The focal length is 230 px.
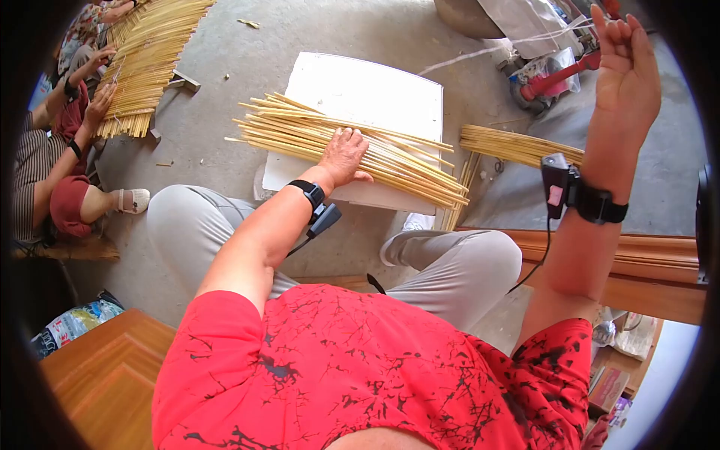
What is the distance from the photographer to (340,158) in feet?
1.413

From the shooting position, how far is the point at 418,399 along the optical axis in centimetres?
15.9

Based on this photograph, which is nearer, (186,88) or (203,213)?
(203,213)

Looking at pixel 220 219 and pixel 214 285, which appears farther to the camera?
pixel 220 219

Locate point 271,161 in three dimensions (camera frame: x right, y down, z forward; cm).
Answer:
(-20.6, -13.9, 49.0)

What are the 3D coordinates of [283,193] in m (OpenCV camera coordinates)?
(-0.124, -0.045, 0.347)

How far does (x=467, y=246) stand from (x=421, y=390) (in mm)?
300

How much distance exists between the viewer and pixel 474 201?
87.3 cm

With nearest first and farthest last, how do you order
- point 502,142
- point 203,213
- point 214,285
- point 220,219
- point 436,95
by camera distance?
point 214,285 < point 203,213 < point 220,219 < point 436,95 < point 502,142

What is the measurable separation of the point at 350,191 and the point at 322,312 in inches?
13.81

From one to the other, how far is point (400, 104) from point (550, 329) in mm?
591

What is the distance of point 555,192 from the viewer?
0.569 feet

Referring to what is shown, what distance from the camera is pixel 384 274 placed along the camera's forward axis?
0.785 m

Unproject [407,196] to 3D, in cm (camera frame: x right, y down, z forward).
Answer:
(11.1, -6.3, 54.6)

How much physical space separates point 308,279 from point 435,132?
601mm

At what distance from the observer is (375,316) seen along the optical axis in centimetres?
23.6

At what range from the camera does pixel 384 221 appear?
2.576 ft

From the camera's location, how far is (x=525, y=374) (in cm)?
15.2

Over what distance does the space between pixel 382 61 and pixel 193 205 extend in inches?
34.67

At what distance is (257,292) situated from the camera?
22.7cm

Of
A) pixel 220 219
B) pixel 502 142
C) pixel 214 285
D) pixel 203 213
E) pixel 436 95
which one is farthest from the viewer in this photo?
pixel 502 142

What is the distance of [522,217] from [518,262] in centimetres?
32.9

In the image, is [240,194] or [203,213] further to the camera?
[240,194]
